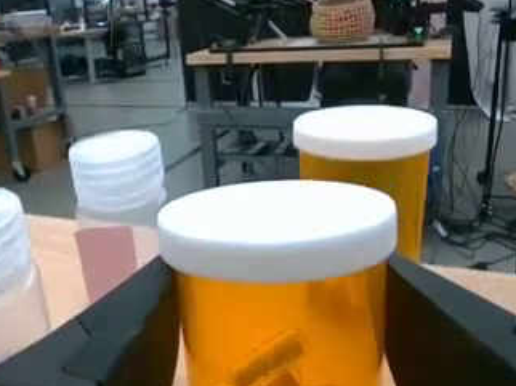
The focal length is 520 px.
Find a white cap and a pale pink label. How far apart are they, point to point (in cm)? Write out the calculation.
White cap: at (274, 231), depth ≈ 8.6 cm
Pale pink label: at (103, 242), depth ≈ 17.7 cm
Gap across the image ≈ 5.1 cm
Depth gap = 17.7 − 8.6 = 9.1 cm
Total distance = √(gap across the image² + depth gap²) = √(5.1² + 9.1²) = 10.4 cm
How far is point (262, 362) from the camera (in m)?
0.086
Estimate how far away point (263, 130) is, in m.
2.843
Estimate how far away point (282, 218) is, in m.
0.092
